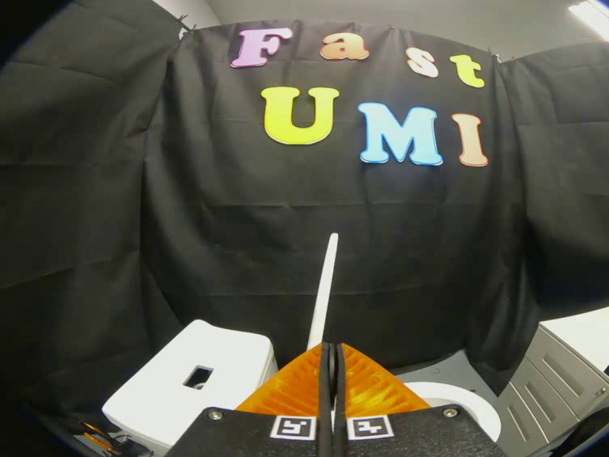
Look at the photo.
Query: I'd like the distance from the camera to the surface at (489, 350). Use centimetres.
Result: 103.7 cm
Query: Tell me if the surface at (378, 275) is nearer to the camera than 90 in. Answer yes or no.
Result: yes
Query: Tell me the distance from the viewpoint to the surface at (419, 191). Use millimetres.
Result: 1037 mm
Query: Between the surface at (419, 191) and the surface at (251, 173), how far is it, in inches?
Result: 27.5 in
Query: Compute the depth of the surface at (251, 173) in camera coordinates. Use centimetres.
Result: 101.9 cm
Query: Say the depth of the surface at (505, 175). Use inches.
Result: 40.9 in
